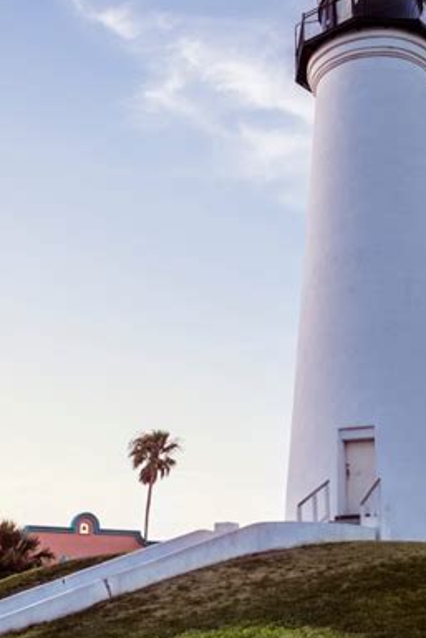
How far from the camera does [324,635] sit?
1198 cm

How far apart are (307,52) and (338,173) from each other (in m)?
4.08

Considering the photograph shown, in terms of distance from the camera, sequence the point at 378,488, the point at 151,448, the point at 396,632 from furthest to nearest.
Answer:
1. the point at 151,448
2. the point at 378,488
3. the point at 396,632

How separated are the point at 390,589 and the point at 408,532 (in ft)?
20.5

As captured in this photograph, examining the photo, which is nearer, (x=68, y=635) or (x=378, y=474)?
(x=68, y=635)

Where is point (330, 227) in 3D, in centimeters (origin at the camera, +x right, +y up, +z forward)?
(296, 229, 2278)

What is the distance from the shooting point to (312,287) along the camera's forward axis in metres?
22.9

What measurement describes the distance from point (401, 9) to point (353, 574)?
15096 millimetres

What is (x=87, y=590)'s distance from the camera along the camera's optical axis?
16003 mm

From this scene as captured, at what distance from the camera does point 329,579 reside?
14.7 m

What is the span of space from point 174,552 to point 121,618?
329 cm

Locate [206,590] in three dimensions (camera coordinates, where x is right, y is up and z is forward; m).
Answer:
(-0.10, -4.46, 15.26)

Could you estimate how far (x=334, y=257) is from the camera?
22.4 m

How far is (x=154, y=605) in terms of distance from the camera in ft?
49.1

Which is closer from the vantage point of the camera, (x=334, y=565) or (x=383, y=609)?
(x=383, y=609)

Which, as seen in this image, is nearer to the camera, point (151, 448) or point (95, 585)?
point (95, 585)

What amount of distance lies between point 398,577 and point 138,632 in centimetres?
405

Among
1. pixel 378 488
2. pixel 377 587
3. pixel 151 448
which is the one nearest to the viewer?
pixel 377 587

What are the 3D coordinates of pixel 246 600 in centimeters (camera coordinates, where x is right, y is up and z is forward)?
(52, -434, 1430)

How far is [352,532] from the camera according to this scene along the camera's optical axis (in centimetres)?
1896

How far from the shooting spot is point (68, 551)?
46.0m

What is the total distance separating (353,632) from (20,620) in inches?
246

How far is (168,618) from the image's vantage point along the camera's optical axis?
14.1m
